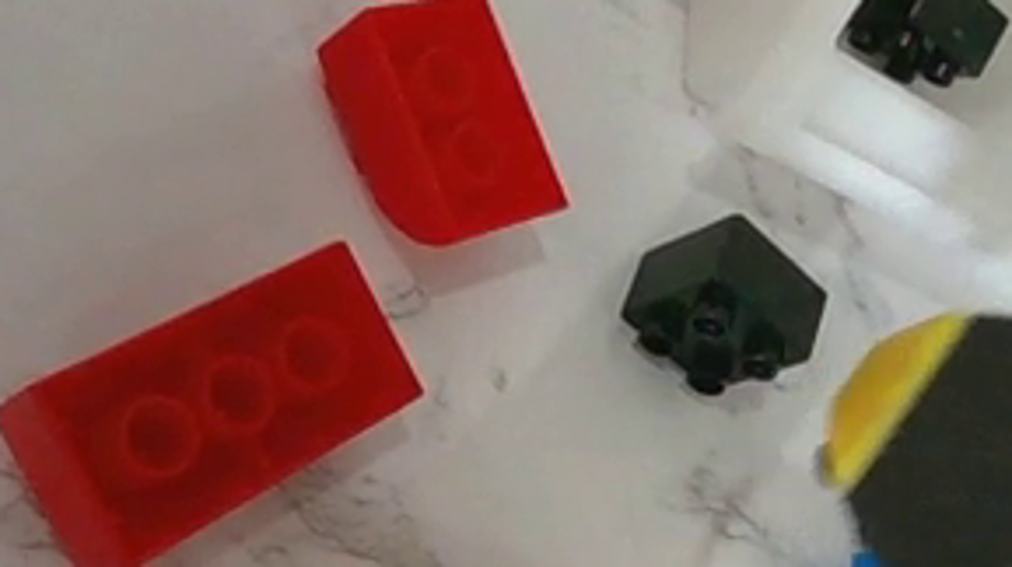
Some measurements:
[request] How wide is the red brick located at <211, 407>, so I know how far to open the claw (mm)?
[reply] About 31 millimeters.
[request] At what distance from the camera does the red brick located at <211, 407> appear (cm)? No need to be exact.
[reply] About 22 centimeters.
